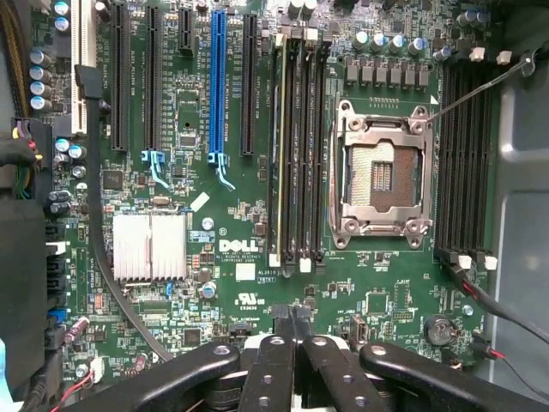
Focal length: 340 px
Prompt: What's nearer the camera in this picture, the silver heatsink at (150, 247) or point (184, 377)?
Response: The nearer one is point (184, 377).

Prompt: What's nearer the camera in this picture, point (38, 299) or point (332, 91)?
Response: The nearer one is point (38, 299).

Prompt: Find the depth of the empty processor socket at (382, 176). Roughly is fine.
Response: It's roughly 24 centimeters from the lens.

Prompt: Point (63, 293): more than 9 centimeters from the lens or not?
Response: yes

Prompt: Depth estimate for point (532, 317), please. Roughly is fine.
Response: Estimated at 22 centimeters.

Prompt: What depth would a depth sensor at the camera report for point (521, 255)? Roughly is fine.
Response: Estimated at 23 centimeters.

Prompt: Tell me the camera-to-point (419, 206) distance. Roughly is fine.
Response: Looks like 24 centimeters.

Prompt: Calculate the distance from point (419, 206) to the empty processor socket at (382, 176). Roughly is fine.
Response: ~3 centimeters

